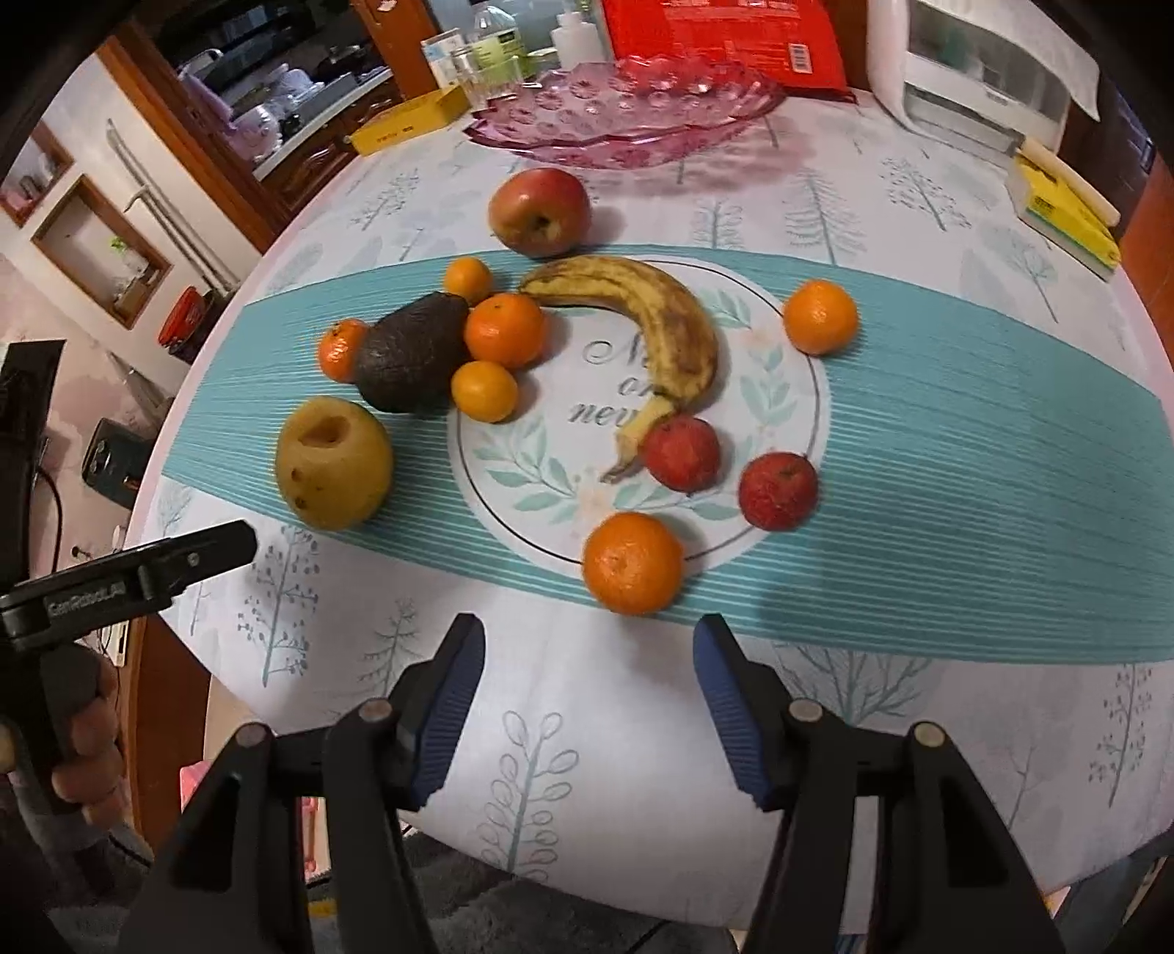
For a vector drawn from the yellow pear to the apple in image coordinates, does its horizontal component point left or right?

right

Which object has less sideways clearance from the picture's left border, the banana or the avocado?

the avocado

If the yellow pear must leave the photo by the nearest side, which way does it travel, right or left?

left

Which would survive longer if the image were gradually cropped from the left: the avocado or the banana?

the banana

